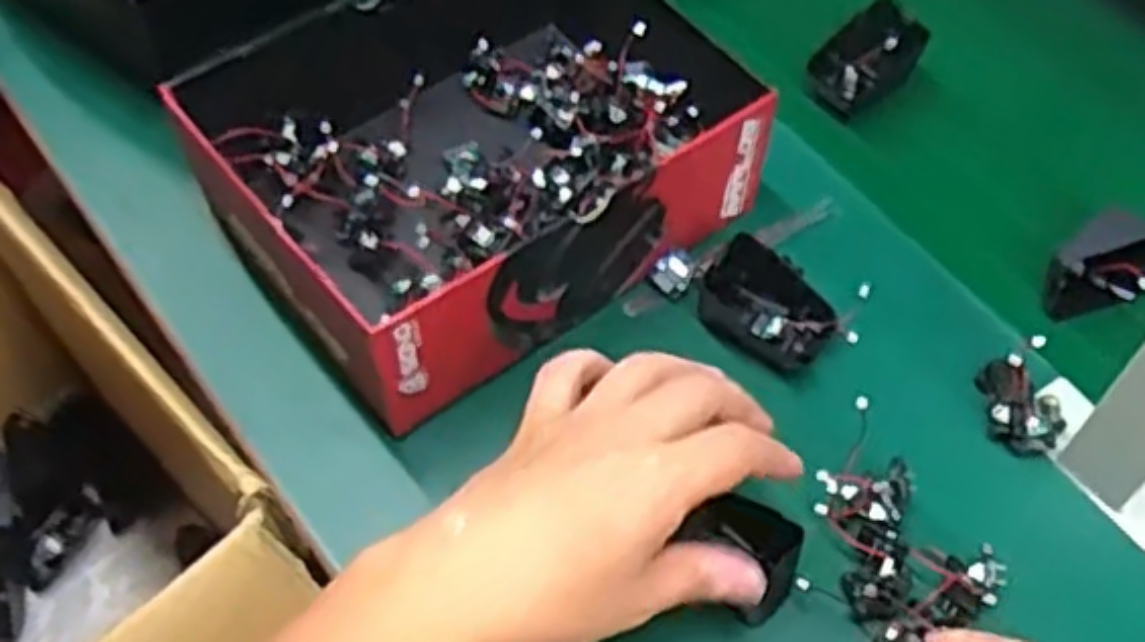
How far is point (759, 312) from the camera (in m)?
0.588
